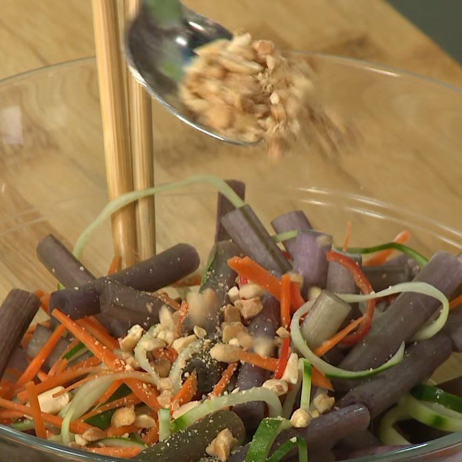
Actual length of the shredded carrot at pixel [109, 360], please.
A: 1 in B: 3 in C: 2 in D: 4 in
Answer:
C
